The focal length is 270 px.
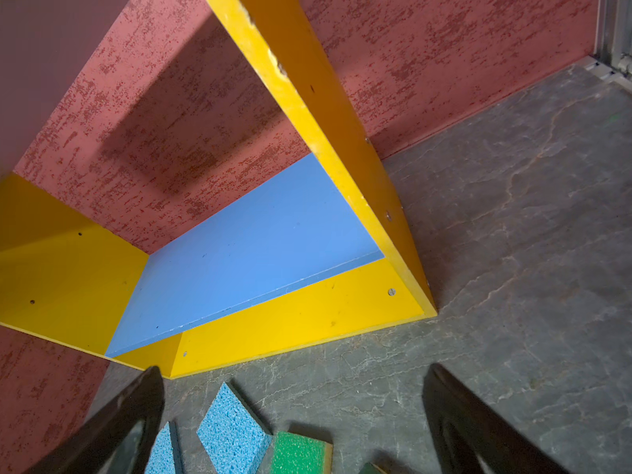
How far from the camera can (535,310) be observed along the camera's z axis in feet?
0.927

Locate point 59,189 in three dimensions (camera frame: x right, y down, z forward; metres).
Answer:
(-0.640, -0.110, 0.597)

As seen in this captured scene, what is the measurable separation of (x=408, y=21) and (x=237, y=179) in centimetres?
39.7

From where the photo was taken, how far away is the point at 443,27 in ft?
1.282

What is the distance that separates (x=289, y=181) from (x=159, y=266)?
0.310 meters

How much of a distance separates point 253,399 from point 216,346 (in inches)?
5.18

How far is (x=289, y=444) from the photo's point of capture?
1.029 feet

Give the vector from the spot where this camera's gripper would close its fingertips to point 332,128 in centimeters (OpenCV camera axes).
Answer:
(2.1, -11.8, 8.8)

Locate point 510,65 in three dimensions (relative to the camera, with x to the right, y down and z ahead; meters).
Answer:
(0.294, -0.246, 0.433)

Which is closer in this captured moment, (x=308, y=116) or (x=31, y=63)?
(x=308, y=116)

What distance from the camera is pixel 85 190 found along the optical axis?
59.8 centimetres

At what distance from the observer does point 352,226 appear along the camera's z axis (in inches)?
10.52

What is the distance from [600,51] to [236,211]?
1.876ft

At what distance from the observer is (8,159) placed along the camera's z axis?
1.058 feet

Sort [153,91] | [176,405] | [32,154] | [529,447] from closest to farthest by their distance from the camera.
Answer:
[529,447] → [153,91] → [176,405] → [32,154]

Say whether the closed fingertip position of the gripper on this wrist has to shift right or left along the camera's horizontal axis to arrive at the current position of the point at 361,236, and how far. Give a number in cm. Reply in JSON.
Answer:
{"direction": "right", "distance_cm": 5.2}

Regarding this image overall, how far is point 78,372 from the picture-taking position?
67.8 centimetres

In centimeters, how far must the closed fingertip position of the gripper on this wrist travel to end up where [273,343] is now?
34.3

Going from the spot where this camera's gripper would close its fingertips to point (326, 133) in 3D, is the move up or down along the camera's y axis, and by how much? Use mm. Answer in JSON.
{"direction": "up", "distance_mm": 106}

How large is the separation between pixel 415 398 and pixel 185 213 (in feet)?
2.021

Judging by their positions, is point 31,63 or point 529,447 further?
point 31,63

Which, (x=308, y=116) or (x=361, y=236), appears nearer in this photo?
(x=308, y=116)

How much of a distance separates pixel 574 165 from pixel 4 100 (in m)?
0.584

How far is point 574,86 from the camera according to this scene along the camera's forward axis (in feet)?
1.274

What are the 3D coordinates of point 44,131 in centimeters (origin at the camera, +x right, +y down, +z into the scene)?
(-55.3, -20.1, 48.1)

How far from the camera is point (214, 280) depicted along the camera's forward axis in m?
0.354

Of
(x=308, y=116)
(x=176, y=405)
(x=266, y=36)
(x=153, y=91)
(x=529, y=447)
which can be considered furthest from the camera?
(x=176, y=405)
